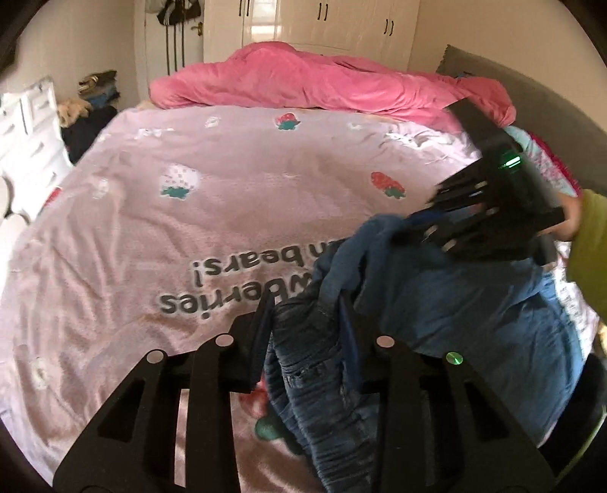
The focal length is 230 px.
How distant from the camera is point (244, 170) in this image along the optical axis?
30.4cm

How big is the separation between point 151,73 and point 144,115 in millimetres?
2839

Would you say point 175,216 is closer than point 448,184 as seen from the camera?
No

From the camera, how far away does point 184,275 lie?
0.621 feet

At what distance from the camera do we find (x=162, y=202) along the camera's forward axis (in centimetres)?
24.4

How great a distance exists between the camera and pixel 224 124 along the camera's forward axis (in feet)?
1.339

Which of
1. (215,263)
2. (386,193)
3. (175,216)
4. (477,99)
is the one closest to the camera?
(215,263)

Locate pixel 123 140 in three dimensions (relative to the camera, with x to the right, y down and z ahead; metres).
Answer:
(-0.385, -0.214, 0.353)

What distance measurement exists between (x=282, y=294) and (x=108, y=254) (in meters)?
0.191

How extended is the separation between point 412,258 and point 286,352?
0.142 meters

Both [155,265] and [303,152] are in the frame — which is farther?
[303,152]

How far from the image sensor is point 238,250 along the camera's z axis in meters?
0.216

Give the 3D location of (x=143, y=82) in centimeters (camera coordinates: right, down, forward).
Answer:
(-206.4, -205.5, 195.5)

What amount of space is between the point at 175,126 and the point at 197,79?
10.03 inches

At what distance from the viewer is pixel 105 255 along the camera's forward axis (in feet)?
0.594

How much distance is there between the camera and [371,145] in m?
0.432

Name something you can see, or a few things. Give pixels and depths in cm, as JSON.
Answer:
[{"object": "bedspread", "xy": [189, 182], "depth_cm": 27.2}]

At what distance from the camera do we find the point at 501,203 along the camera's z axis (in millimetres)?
140
